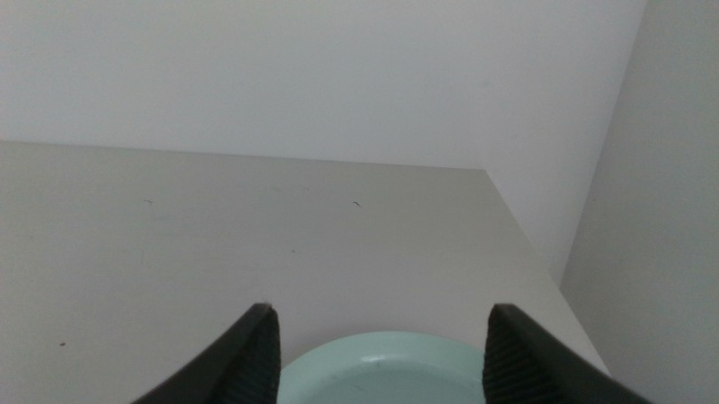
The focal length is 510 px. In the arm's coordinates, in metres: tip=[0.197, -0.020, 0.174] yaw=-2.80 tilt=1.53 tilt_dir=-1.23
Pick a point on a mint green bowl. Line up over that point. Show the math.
Mint green bowl: at (382, 369)
Going straight down, the gripper lands: below the picture
Gap right in the picture ≈ 0.015 m
Gap up in the picture ≈ 0.167 m
Picture right, in the arm's axes = (cos(yaw), sin(yaw)) = (cos(-2.80), sin(-2.80)) = (-0.942, -0.335)
Picture up, in the arm's axes = (-sin(yaw), cos(yaw)) = (0.335, -0.942)
Move = gap right * picture right + gap up * picture up = 0.015 * (-0.942, -0.335) + 0.167 * (0.335, -0.942) = (0.042, -0.162) m
New position = tip + move = (0.197, -0.020) + (0.042, -0.162) = (0.239, -0.182) m
Length of the move = sqrt(0.042^2 + (-0.162)^2) = 0.167 m
Lined up before the move (within 0.02 m)? 0.167 >= 0.02, so no
